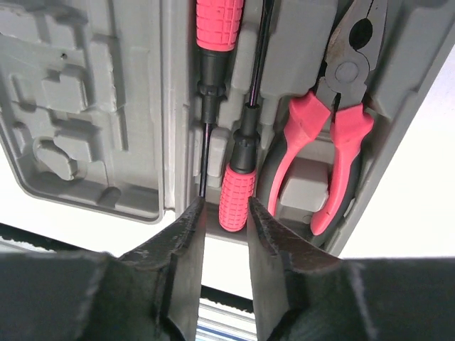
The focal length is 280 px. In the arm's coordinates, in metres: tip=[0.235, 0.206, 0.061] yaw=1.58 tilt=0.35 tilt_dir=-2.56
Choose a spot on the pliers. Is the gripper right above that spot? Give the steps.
Pliers: pixel (352, 50)
Going straight down, the gripper lands at: (235, 171)
Offset right in the picture: about 0.053 m
Offset up in the picture: about 0.073 m
Picture right, in the arm's axes = (cos(yaw), sin(yaw)) = (cos(1.58), sin(1.58)) = (-0.009, 1.000)
Picture up, in the arm's axes = (-sin(yaw), cos(yaw)) = (-1.000, -0.009)
Move = offset right * picture right + offset up * picture up = 0.053 * (-0.009, 1.000) + 0.073 * (-1.000, -0.009) = (-0.073, 0.052) m
Goal = tip + move = (0.235, 0.206) + (-0.073, 0.052) = (0.162, 0.258) m
Distance to move = sqrt((-0.073)^2 + 0.052^2) = 0.090 m
Lined up (within 0.02 m)? 0.090 >= 0.02, so no
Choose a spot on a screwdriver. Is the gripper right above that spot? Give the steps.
Screwdriver: pixel (237, 187)
Going straight down, the gripper lands at: (235, 171)
Offset right in the picture: about 0.002 m
Offset up in the picture: about -0.012 m
Picture right, in the arm's axes = (cos(yaw), sin(yaw)) = (cos(1.58), sin(1.58)) = (-0.009, 1.000)
Picture up, in the arm's axes = (-sin(yaw), cos(yaw)) = (-1.000, -0.009)
Move = offset right * picture right + offset up * picture up = 0.002 * (-0.009, 1.000) + (-0.012) * (-1.000, -0.009) = (0.012, 0.002) m
Goal = tip + move = (0.235, 0.206) + (0.012, 0.002) = (0.247, 0.208) m
Distance to move = sqrt(0.012^2 + 0.002^2) = 0.012 m
Lined up (within 0.02 m)? 0.012 < 0.02, so yes
